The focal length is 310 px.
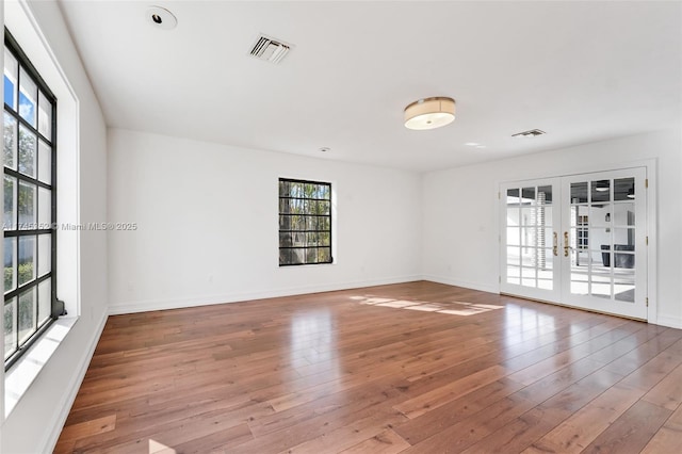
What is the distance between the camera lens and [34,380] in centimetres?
149

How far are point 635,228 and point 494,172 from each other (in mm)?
2285

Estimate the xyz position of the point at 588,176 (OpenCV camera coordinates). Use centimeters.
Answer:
(380, -78, 477)

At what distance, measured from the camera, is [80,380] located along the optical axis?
2.40 meters

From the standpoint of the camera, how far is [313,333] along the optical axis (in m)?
3.67

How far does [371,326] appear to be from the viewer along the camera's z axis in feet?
12.9

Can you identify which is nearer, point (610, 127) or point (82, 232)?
point (82, 232)

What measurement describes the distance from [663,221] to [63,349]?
21.1 ft

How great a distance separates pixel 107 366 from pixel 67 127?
2012mm

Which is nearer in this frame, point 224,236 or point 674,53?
point 674,53

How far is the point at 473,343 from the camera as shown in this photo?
132 inches

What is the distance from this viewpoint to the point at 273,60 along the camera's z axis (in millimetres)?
2459

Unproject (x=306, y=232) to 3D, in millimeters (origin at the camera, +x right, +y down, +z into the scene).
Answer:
(-675, 114, 6062)

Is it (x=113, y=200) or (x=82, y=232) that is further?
(x=113, y=200)

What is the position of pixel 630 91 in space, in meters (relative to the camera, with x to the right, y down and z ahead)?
(2.73, -1.28, 2.93)

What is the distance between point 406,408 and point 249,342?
6.15 ft

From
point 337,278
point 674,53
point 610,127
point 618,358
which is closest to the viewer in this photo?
point 674,53

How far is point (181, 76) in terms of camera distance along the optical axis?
9.00 feet

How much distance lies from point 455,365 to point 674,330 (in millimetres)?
3241

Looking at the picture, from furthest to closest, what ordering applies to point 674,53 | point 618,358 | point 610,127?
1. point 610,127
2. point 618,358
3. point 674,53

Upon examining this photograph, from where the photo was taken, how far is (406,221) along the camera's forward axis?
7.27 m

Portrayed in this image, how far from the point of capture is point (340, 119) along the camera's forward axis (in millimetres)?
3814

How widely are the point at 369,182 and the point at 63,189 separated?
5.17 meters
